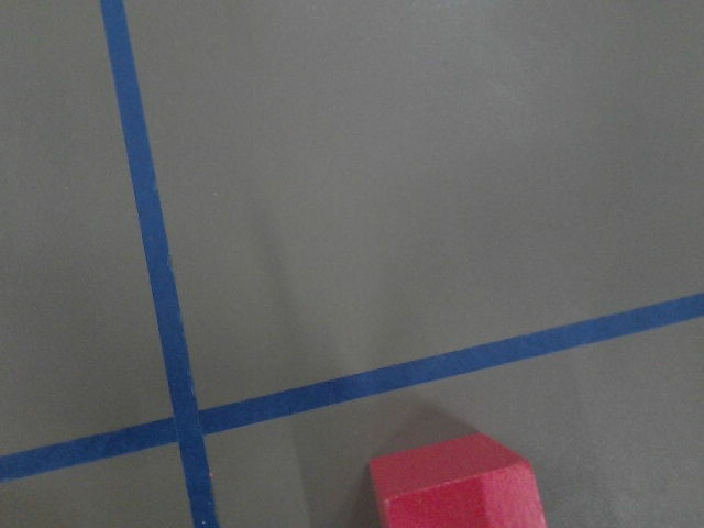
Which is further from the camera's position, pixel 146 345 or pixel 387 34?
pixel 387 34

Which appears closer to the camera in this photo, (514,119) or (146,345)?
(146,345)

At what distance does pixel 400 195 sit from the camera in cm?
22.6

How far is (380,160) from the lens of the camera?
22.8 cm

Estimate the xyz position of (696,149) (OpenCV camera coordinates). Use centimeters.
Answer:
(16.1, -5.5, 23.7)

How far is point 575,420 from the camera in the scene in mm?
219

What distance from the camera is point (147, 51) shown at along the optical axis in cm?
22.8

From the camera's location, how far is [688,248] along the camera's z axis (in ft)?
0.758

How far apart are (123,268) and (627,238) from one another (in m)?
0.222

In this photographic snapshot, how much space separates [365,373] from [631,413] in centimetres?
11.7

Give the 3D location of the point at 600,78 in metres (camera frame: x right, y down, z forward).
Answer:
(0.116, -0.088, 0.239)

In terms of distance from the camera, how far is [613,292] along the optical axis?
0.227 metres

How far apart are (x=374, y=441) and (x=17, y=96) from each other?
21.5cm

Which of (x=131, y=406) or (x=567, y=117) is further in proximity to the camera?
(x=567, y=117)

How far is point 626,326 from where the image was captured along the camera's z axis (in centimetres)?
22.5

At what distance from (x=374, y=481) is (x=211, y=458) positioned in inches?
2.66

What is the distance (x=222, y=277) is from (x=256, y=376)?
0.145 feet

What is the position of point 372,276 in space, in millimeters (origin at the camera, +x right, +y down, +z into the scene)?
(9, 5, 221)

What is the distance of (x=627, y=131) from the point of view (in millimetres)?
237

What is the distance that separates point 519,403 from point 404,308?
64 mm

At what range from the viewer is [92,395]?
0.208 m
